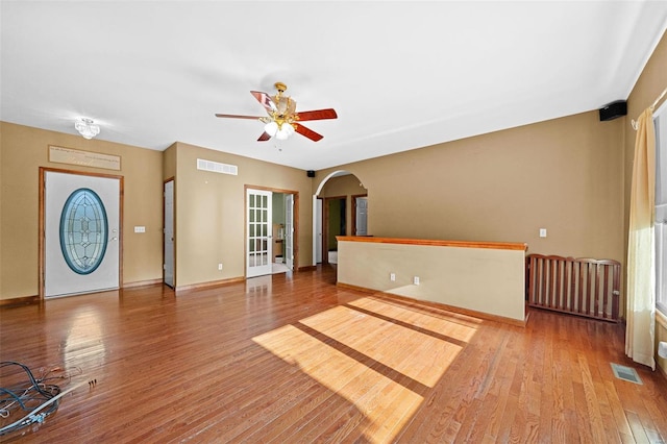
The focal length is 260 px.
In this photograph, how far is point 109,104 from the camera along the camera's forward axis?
3.25 m

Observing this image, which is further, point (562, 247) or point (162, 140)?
point (162, 140)

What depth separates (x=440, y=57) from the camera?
2.34 metres

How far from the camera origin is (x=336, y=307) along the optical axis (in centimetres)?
385

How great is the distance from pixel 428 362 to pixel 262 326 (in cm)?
192

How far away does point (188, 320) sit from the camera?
3.35 m

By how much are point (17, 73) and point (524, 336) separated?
5.99 m

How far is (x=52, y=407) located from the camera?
5.81 feet

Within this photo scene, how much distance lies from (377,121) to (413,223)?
2257 mm

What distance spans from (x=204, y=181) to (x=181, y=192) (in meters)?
0.47

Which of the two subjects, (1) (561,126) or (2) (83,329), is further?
(1) (561,126)

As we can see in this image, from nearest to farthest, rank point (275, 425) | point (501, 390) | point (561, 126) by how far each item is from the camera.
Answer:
point (275, 425), point (501, 390), point (561, 126)

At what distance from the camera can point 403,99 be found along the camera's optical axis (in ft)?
10.3

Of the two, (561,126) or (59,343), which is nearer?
(59,343)

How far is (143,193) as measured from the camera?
5.17 metres

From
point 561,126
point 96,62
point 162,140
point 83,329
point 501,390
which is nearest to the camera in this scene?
point 501,390

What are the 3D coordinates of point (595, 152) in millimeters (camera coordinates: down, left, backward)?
(-919, -3474, -3430)

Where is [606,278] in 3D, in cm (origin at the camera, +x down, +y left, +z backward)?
(73, -351, -333)

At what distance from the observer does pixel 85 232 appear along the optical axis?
457 cm

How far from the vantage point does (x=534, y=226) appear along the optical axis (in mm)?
3869

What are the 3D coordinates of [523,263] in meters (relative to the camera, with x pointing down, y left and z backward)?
(0.51, -2.33, -3.18)

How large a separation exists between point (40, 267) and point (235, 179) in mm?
3368

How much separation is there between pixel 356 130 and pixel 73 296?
216 inches
